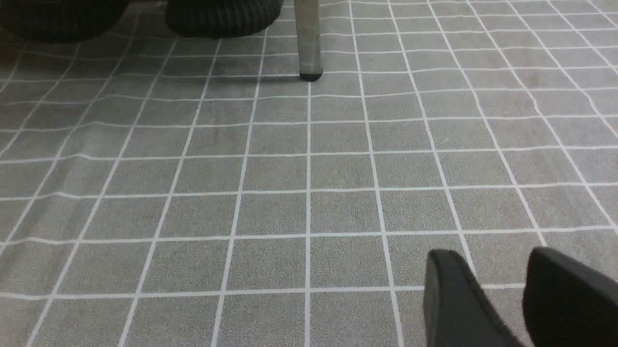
### Depth comparison between pixel (174, 47) and pixel (560, 127): which is farther? Return JSON.
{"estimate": "pixel (174, 47)"}

### Need depth of the shelf leg at (307, 38) from the camera. Use cm. Return JSON.
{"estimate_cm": 38.2}

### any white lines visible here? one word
Yes

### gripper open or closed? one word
Open

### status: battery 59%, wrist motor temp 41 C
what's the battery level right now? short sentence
The battery is at 59%.

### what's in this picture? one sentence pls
A grey surface with a white grid pattern, with dark gripper fingers at the bottom right and a metallic leg next to dark, ribbed, rounded objects at the top.

